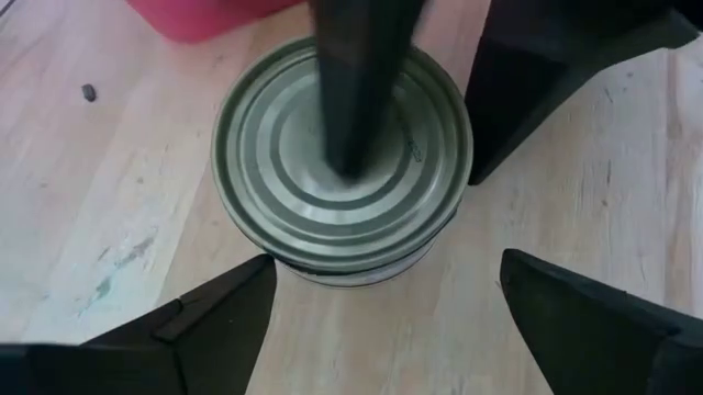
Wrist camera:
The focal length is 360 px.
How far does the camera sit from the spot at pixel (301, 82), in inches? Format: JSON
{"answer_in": 3}

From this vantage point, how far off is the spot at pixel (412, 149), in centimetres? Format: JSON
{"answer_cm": 8}

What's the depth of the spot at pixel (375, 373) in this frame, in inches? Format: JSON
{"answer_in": 5}

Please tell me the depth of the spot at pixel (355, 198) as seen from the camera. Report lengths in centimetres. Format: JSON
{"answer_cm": 8}

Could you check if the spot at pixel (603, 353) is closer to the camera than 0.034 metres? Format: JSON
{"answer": false}

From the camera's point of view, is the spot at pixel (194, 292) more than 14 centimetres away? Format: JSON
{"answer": false}

